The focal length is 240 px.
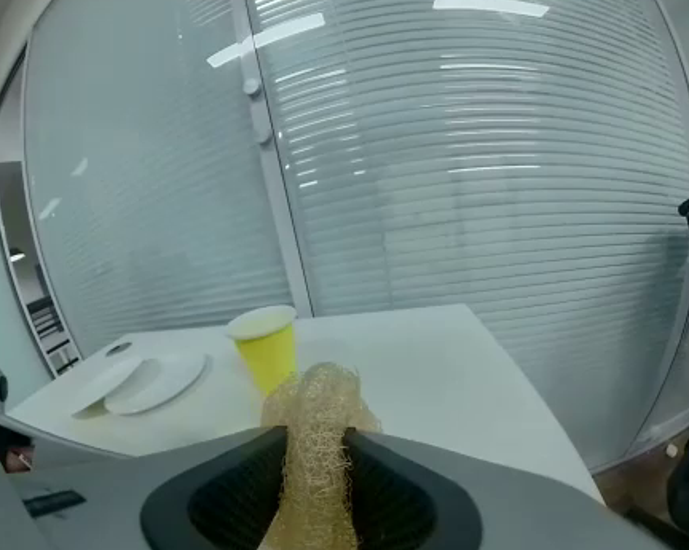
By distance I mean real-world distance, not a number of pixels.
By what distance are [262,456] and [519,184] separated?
49.8 centimetres

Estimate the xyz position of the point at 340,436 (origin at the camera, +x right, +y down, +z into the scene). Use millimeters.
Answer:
(-1, 68, 89)

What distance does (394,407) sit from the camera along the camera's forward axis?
186mm

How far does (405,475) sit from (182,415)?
249 mm

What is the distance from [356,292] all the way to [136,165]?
0.585 m

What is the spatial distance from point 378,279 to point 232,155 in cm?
36.3

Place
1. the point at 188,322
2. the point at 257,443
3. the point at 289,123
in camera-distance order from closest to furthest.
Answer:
the point at 257,443, the point at 289,123, the point at 188,322

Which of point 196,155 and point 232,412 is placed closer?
point 232,412

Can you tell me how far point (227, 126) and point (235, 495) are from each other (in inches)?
20.71

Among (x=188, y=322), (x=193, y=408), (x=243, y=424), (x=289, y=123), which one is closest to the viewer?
(x=243, y=424)

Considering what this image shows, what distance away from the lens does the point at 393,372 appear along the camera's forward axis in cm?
23.2

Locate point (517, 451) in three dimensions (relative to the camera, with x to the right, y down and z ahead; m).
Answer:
(0.122, 0.115, 0.120)

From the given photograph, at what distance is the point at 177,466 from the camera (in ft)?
0.160

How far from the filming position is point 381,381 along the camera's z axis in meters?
0.221

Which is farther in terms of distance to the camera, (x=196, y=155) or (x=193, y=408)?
(x=196, y=155)

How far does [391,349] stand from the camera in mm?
274

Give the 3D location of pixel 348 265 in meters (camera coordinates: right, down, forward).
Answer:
(0.007, -0.018, 0.441)

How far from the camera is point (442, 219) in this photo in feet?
1.313

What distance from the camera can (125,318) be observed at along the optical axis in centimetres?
54.5

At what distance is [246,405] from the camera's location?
20.6cm

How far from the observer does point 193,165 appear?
41.9 cm

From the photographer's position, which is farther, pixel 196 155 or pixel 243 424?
pixel 196 155

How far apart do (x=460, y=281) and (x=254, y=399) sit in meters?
0.386
